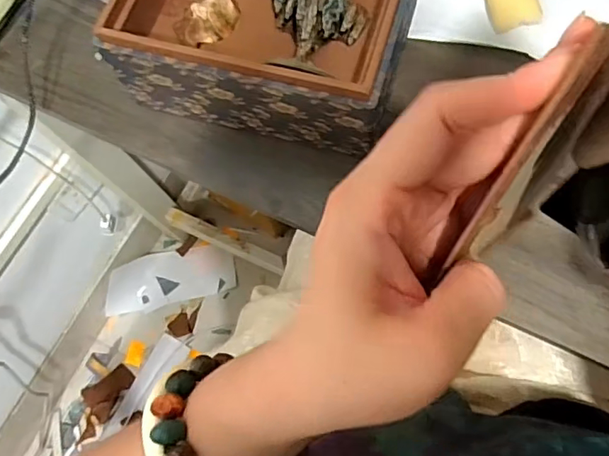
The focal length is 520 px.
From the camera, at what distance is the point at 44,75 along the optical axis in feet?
1.582

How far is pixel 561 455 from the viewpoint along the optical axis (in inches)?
12.45

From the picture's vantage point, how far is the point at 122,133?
0.452m

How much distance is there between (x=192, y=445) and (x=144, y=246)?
1.005 metres

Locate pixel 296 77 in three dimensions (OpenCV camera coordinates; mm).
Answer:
(-5, -105, 355)

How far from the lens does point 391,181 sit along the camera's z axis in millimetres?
156

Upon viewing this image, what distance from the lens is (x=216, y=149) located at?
1.471 ft

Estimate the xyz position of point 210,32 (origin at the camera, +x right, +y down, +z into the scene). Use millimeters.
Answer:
(-75, -159, 417)

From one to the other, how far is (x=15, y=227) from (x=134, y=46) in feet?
1.737

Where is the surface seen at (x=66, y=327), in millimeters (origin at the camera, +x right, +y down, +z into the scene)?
(-458, 190, 1055)

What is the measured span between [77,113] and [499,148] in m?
0.411

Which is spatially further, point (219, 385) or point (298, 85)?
point (298, 85)

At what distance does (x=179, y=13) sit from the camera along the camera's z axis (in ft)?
1.423

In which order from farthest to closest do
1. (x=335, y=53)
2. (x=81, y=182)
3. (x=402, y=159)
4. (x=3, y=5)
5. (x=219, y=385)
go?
(x=81, y=182) > (x=3, y=5) > (x=335, y=53) > (x=219, y=385) > (x=402, y=159)

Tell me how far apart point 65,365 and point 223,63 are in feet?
3.156

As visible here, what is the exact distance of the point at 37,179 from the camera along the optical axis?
0.765 meters

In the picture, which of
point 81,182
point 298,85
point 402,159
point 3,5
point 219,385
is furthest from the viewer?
point 81,182

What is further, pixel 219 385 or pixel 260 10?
pixel 260 10

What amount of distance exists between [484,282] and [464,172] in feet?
0.122

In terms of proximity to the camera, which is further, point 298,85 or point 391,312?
point 298,85

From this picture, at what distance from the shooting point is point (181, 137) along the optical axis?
449 millimetres

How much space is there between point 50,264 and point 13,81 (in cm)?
49.8

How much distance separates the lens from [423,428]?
35.4cm
